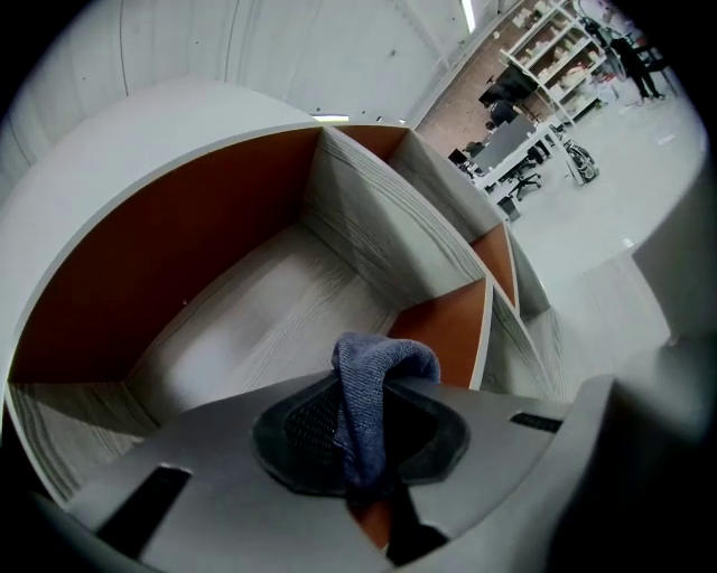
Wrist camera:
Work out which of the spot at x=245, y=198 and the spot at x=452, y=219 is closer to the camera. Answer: The spot at x=245, y=198, I think.
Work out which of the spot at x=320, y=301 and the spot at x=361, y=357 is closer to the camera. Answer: The spot at x=361, y=357, I think.
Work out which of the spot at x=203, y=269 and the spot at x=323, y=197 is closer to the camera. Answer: The spot at x=203, y=269, I think.
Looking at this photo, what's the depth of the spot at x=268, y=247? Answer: About 19.0 centimetres from the camera.
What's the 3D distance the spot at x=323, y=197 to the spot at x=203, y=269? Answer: ~14.3 centimetres
